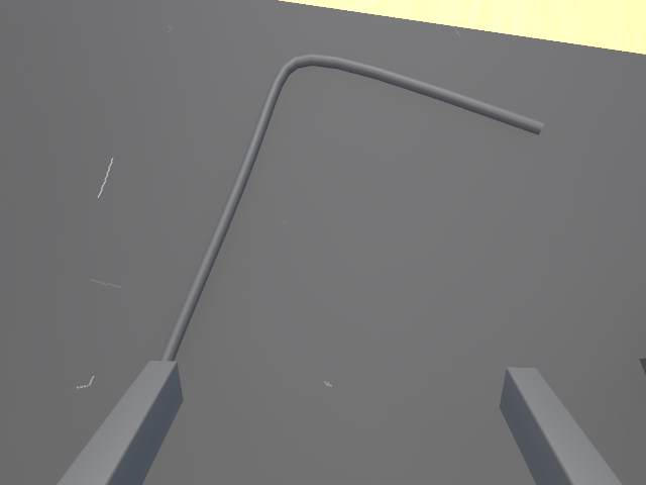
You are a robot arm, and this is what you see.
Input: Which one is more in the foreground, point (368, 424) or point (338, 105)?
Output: point (368, 424)
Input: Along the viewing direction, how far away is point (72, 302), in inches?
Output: 6.4 in
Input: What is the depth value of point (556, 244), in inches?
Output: 5.9 in
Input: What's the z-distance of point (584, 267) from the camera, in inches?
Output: 5.8 in
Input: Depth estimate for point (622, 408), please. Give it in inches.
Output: 5.1 in
